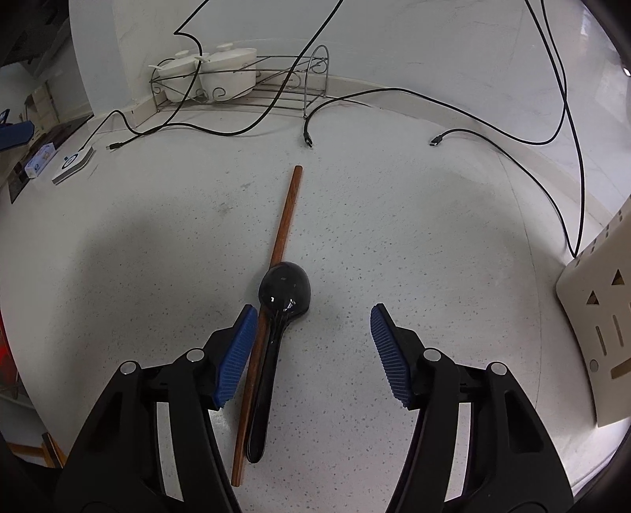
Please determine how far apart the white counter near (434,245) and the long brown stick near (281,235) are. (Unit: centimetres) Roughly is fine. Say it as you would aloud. twelve centimetres
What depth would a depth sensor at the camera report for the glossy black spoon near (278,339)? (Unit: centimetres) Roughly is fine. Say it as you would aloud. thirteen centimetres
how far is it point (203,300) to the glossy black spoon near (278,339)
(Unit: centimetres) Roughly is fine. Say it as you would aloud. six centimetres
